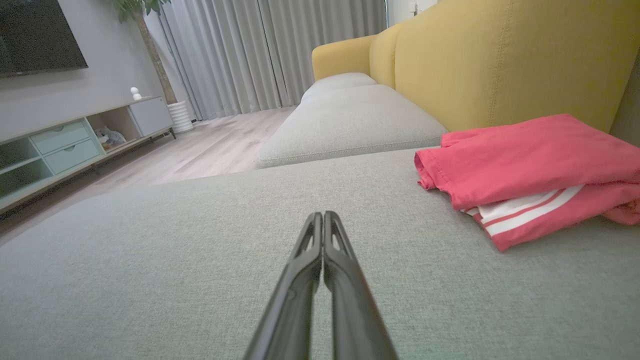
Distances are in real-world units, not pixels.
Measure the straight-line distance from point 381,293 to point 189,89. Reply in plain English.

Around 425.2 centimetres.

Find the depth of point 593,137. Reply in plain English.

Roughly 25.0 centimetres from the viewpoint.

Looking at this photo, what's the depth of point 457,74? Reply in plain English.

Roughly 62.7 centimetres.

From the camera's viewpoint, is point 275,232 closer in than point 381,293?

No

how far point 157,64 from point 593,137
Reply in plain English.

They're about 366.4 centimetres apart.

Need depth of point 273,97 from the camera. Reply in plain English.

About 354.0 centimetres.

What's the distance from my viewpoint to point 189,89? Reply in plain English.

About 356.2 centimetres.

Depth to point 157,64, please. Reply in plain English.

278.4 centimetres.

